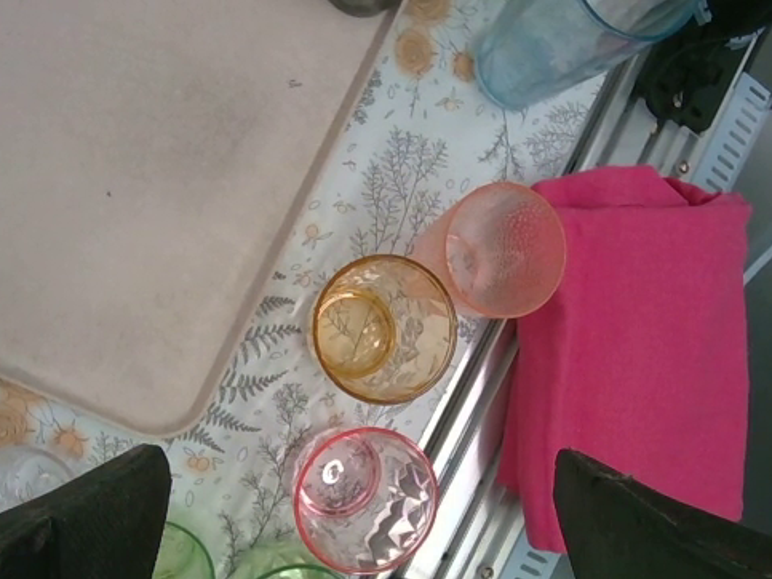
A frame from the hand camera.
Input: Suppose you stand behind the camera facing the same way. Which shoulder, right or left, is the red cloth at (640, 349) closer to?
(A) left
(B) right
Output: (B) right
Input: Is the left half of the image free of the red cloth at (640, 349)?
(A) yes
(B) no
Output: (A) yes
